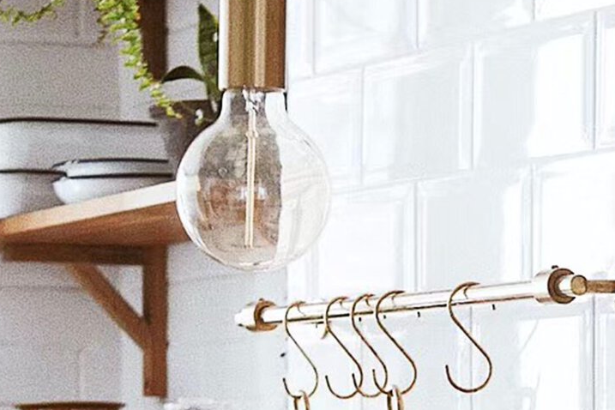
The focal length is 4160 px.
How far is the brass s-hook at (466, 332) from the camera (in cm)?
297.0
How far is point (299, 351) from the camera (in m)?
3.20
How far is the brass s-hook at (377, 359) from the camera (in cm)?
305.7
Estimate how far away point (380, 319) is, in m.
3.04
